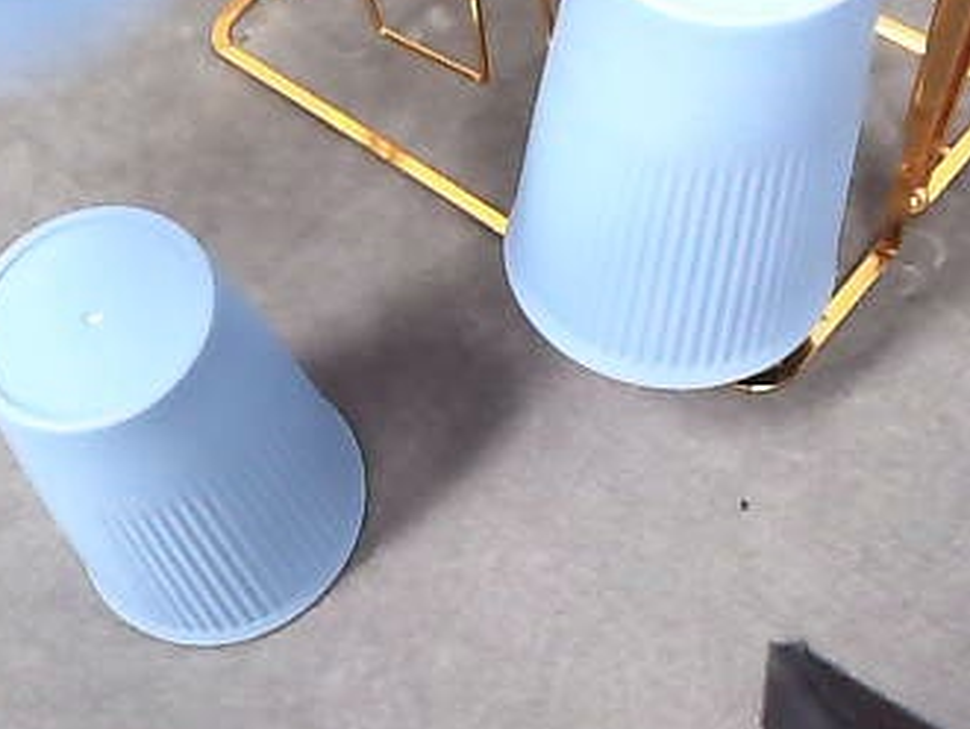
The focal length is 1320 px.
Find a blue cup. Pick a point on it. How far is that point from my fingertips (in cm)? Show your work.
Where the fingertips would meet: at (371, 693), depth ≈ 12.3 cm
Blue cup: at (192, 465), depth ≈ 29.1 cm
Ahead = object depth − fingertip depth = 29.1 − 12.3 = 16.8 cm
Right of the fingertips ≈ -3.8 cm
Down from the fingertips ≈ -1.0 cm
Straight-line distance = √(ahead² + right² + down²) = √(16.8² + (-3.8)² + (-1.0)²) = 17.3 cm
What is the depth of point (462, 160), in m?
0.42
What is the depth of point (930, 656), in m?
0.32
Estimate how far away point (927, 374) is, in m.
0.36
